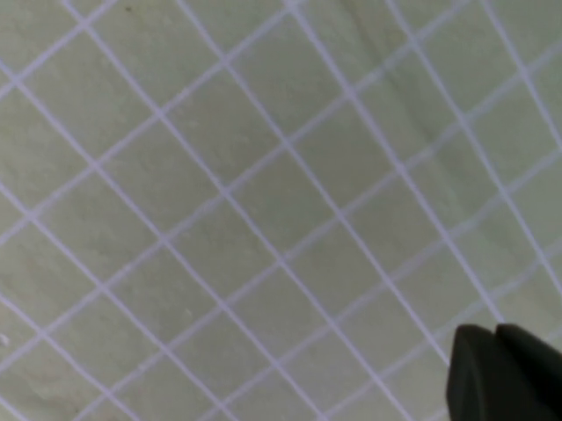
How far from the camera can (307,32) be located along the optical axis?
26.1cm

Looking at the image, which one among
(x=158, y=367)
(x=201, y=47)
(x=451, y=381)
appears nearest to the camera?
(x=451, y=381)

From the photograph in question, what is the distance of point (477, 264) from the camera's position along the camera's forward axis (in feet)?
1.058

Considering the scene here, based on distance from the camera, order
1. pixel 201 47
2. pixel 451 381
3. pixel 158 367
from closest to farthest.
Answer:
1. pixel 451 381
2. pixel 201 47
3. pixel 158 367

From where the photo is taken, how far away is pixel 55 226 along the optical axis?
0.864 ft

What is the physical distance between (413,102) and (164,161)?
135mm

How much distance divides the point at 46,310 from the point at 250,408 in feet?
0.435

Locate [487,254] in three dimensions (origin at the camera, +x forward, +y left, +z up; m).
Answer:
(0.322, -0.124, -0.027)

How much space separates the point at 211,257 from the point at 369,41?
13.9 cm

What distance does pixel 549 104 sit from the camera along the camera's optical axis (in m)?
0.303

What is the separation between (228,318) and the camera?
300mm

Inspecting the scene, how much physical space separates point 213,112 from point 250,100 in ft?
0.064

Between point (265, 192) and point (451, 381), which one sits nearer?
point (451, 381)

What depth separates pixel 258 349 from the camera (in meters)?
0.310

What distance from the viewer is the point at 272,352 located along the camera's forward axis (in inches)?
12.32

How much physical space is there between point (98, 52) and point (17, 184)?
0.243 ft

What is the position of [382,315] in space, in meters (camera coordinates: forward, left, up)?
(0.320, -0.061, -0.063)

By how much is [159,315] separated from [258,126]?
0.117 meters

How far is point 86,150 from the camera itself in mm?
255

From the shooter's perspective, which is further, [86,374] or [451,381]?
[86,374]

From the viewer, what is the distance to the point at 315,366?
32.2cm

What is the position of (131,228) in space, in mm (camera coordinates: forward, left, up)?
(272, 77, -9)
